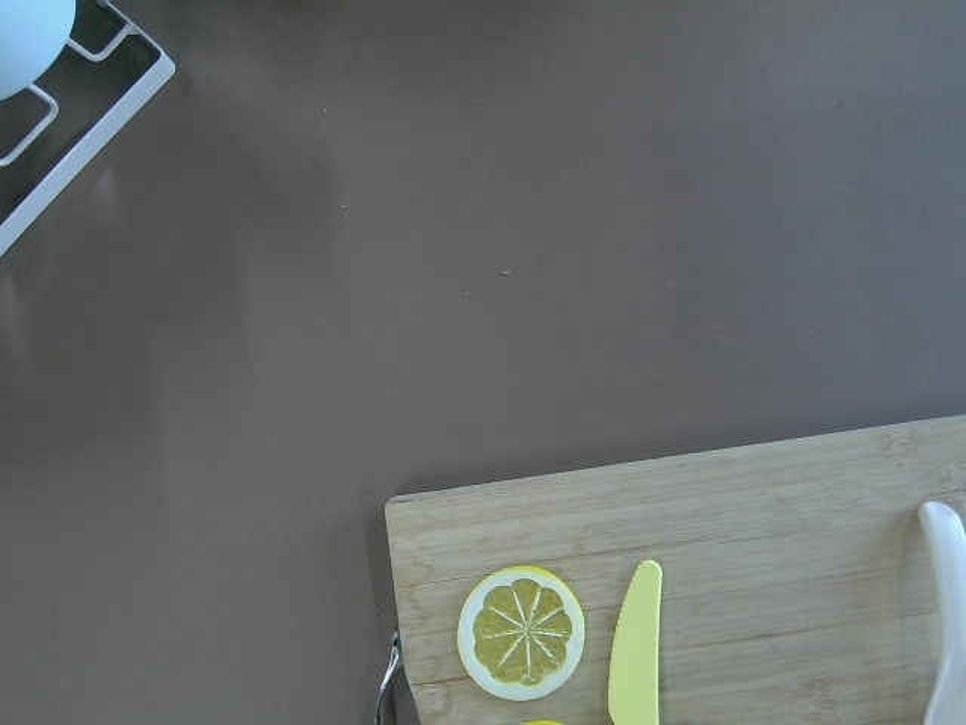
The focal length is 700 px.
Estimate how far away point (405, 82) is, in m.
0.371
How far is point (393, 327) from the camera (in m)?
0.356
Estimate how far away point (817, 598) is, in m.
0.324
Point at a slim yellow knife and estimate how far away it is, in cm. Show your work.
Location: (631, 687)
Edges: (612, 642), (656, 643)
Size in pixels = sqrt((656 - 612)^2 + (643 - 642)^2) = 44 px
Physical size: about 2.0 cm
Depth = focal length * physical size / size in pixels = 700 * 2.0 / 44 = 31.8 cm
